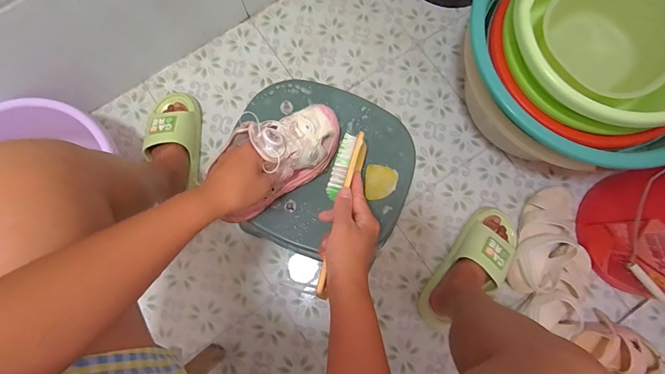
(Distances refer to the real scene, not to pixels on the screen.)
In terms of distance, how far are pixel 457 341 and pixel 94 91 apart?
3.084 feet

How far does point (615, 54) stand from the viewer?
26.09 inches

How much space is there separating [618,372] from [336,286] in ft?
2.42

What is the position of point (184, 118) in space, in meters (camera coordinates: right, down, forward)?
(-0.328, -0.152, 0.750)

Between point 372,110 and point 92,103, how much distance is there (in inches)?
29.48

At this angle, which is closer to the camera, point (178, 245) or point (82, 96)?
point (178, 245)

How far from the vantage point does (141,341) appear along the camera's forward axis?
39.2 centimetres

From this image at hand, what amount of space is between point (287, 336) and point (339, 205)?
1.513 feet

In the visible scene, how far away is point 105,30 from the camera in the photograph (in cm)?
69.7

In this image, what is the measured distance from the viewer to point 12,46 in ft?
2.00

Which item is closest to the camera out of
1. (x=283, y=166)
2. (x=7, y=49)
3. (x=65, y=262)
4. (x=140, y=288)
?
(x=65, y=262)

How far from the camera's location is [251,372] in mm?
705

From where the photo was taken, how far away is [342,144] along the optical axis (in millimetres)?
443

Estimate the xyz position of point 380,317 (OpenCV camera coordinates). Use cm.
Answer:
(10.3, 27.8, 72.3)

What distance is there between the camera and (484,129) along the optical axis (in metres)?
0.78

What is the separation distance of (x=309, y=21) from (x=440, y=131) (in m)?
0.43

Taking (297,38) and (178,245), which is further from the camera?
(297,38)

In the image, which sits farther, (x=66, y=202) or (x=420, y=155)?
(x=420, y=155)

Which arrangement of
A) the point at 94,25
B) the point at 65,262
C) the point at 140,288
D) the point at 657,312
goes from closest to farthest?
the point at 65,262 → the point at 140,288 → the point at 94,25 → the point at 657,312

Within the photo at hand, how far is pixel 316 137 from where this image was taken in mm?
460

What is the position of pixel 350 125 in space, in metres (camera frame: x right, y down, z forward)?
(0.028, -0.091, 0.505)

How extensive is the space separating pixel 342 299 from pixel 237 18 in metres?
0.77

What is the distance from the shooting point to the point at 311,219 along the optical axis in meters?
0.48
